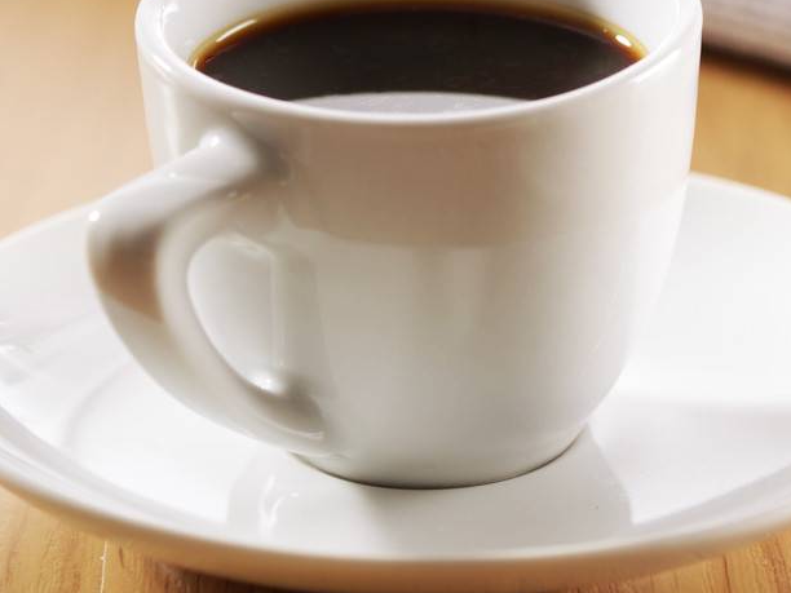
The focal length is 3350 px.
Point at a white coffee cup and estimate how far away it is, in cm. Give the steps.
Location: (406, 203)
Opposite edges: (146, 368), (699, 13)
Size in the image = √((699 - 146)² + (368 - 13)²) = 657 px
True size ≈ 7.1 cm
Depth = focal length · true size / size in the image = 3350 · 7.1 / 657 = 36.2 cm
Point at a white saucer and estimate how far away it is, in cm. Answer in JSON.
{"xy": [631, 490], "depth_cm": 36.6}
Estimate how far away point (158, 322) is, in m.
0.356
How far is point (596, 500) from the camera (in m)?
0.365
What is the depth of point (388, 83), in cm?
38.3
